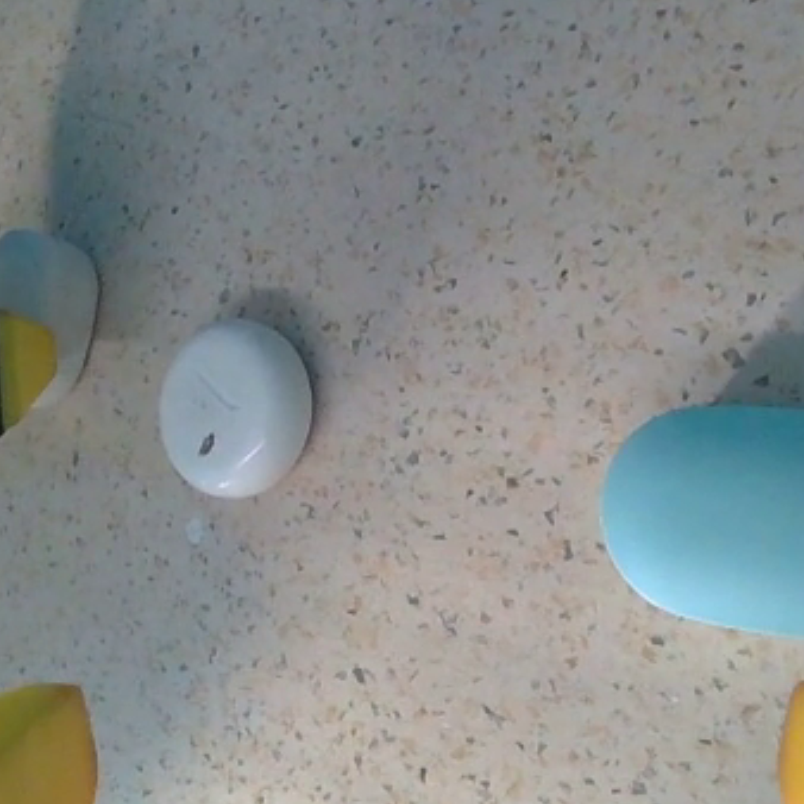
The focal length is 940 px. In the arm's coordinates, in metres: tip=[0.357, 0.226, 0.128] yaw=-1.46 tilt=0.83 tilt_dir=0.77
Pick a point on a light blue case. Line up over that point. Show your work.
Light blue case: pixel (776, 517)
Spot straight below the gripper: (753, 632)
Gap right in the image ≈ 0.013 m
Gap up in the image ≈ 0.023 m
Image right, in the arm's axes = (cos(yaw), sin(yaw)) = (cos(-1.46), sin(-1.46)) = (0.111, -0.994)
Image up, in the arm's axes = (-sin(yaw), cos(yaw)) = (0.994, 0.111)
Move = gap right * image right + gap up * image up = 0.013 * (0.111, -0.994) + 0.023 * (0.994, 0.111) = (0.024, -0.010) m
Goal = tip + move = (0.357, 0.226) + (0.024, -0.010) = (0.381, 0.216) m
Distance to move = sqrt(0.024^2 + (-0.010)^2) = 0.026 m
Lined up before the move (within 0.02 m)? 0.026 >= 0.02, so no
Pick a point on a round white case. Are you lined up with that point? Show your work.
Round white case: pixel (236, 407)
Spot straight below the gripper: (753, 632)
Gap right in the image ≈ -0.125 m
Gap up in the image ≈ 0.054 m
Image right, in the arm's axes = (cos(yaw), sin(yaw)) = (cos(-1.46), sin(-1.46)) = (0.111, -0.994)
Image up, in the arm's axes = (-sin(yaw), cos(yaw)) = (0.994, 0.111)
Move = gap right * image right + gap up * image up = -0.125 * (0.111, -0.994) + 0.054 * (0.994, 0.111) = (0.040, 0.130) m
Goal = tip + move = (0.357, 0.226) + (0.040, 0.130) = (0.397, 0.356) m
Distance to move = sqrt(0.040^2 + 0.130^2) = 0.136 m
Lined up (within 0.02 m)? 0.136 >= 0.02, so no
